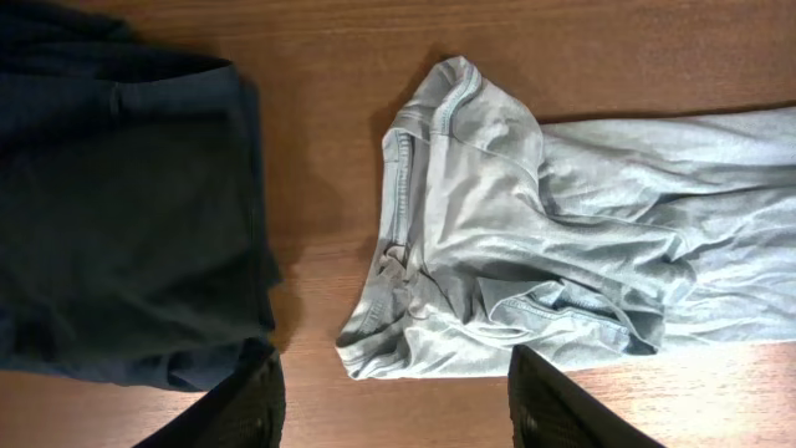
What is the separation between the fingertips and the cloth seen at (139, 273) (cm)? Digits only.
21.9

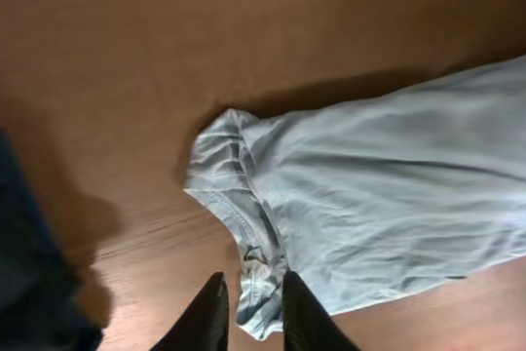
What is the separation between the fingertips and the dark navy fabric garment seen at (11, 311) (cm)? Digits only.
23.9

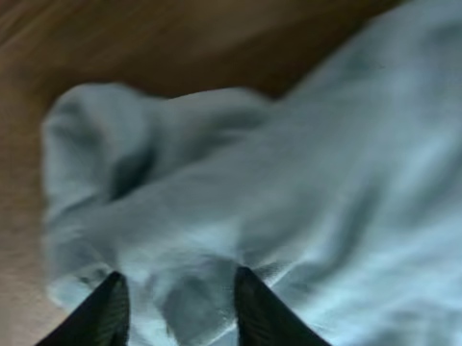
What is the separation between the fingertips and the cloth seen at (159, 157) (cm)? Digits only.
4.2

